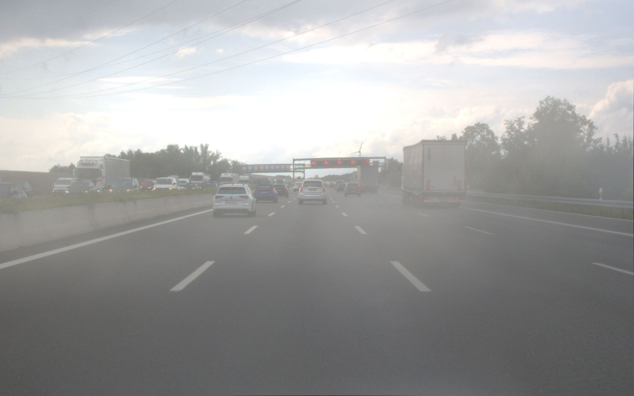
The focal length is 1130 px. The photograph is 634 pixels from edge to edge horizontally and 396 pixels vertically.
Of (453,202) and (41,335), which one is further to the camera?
(453,202)

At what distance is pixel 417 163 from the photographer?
6515cm

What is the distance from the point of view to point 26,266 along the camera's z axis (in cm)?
2006

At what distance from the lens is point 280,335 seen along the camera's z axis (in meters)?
11.3

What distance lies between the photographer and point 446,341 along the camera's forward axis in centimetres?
1086

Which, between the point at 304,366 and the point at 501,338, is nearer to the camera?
the point at 304,366

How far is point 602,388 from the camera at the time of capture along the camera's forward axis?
27.7ft

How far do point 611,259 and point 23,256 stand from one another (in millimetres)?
11926

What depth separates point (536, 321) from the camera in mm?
12673

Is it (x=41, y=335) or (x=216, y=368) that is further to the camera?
(x=41, y=335)

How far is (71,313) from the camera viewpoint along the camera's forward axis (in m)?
13.2

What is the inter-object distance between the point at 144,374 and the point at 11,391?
116 cm

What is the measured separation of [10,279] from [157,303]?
4.67m

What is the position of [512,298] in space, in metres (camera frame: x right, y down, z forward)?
(2.63, 1.39, 15.07)

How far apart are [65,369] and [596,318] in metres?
6.31

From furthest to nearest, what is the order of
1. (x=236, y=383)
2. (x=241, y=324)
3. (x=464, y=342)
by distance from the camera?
1. (x=241, y=324)
2. (x=464, y=342)
3. (x=236, y=383)

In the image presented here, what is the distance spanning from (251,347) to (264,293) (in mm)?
5032

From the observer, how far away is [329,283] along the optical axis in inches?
669

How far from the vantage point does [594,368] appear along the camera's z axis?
9.34 metres

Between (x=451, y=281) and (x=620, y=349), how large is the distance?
7298mm

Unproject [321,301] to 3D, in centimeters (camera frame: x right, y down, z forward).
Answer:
(8, 138, 1453)

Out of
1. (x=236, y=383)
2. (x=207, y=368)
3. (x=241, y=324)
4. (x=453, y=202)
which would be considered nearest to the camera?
(x=236, y=383)

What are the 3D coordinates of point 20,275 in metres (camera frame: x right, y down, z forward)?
(-4.86, 1.33, 18.69)
